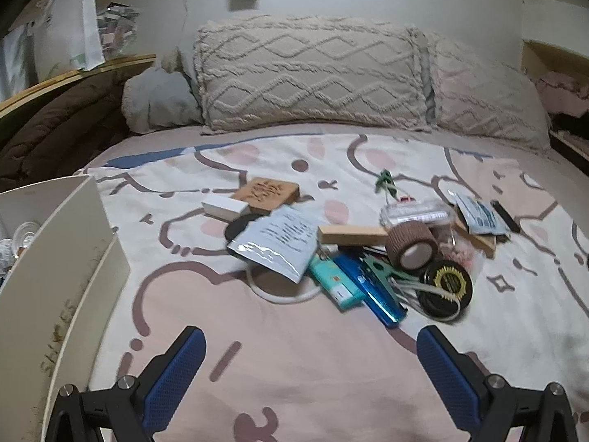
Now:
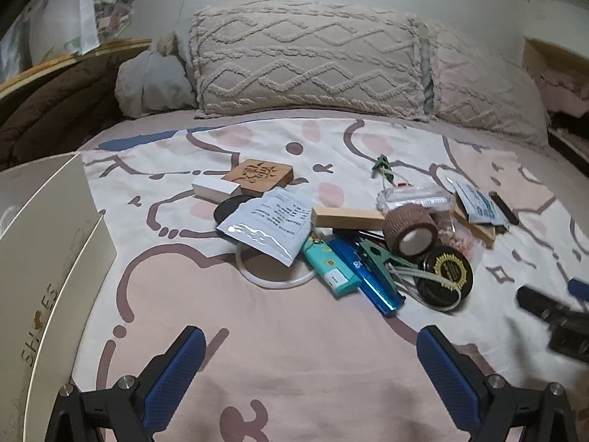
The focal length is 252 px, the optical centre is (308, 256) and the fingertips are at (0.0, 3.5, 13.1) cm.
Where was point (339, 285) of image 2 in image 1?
[344, 300]
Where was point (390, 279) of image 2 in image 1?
[392, 293]
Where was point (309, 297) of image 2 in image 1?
[316, 311]
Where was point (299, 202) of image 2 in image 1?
[305, 220]
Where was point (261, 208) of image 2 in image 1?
[269, 227]
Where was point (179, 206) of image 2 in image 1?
[190, 224]
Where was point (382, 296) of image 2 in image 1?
[385, 309]
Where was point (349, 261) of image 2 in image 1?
[353, 276]
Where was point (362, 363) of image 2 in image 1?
[366, 372]
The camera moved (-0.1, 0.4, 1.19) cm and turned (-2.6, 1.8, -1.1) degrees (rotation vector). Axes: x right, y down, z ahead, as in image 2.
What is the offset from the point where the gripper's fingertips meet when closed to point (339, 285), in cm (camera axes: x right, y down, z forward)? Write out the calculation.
Match in image 1: (344, 300)
Lens distortion: small
Corrected for the turn = (344, 300) rotated by (2.6, -1.8, 1.1) degrees = (335, 289)
Parallax in x = 335 - 339 = -4 px, too small to triangulate
Depth by eye ~ 17.7 cm
Right of the camera = (x - centre x) * depth / focal length = (339 - 308) * 17.7 / 252 = 2.2 cm
Down from the camera = (y - centre y) * depth / focal length = (285 - 256) * 17.7 / 252 = 2.0 cm
Offset = (right, down, depth) - fingertips = (2.2, 2.0, 17.7) - (0.0, 3.5, 13.1) = (2.2, -1.5, 4.6) cm
Is that point where the fingertips would close? no
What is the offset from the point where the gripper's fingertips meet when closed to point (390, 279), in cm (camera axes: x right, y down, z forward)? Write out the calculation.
Match in image 1: (392, 293)
Lens distortion: small
Corrected for the turn = (392, 293) rotated by (2.6, -1.8, 1.1) degrees = (382, 283)
Parallax in x = 382 - 390 = -8 px, too small to triangulate
Depth by eye ~ 17.4 cm
Right of the camera ~ 5.8 cm
Down from the camera ~ 1.7 cm
Offset = (right, down, depth) - fingertips = (5.8, 1.7, 17.4) - (0.0, 3.5, 13.1) = (5.8, -1.8, 4.3) cm
Is that point where the fingertips would close? no
